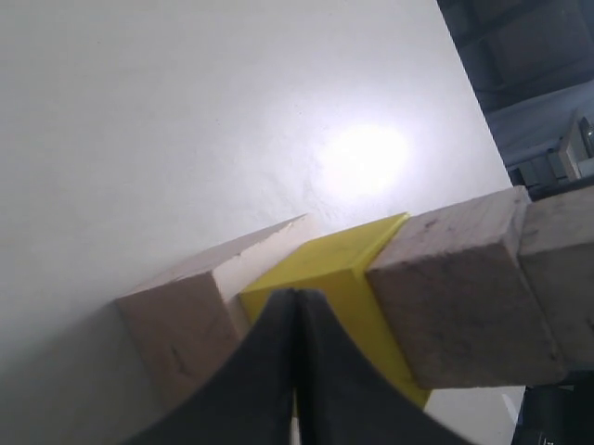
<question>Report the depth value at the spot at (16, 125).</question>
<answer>22.8 centimeters.</answer>
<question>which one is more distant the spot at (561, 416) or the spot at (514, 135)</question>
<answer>The spot at (514, 135).</answer>
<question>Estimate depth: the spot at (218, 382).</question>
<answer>7.5 centimeters.</answer>
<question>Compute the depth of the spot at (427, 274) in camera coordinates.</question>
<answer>15.0 centimeters.</answer>
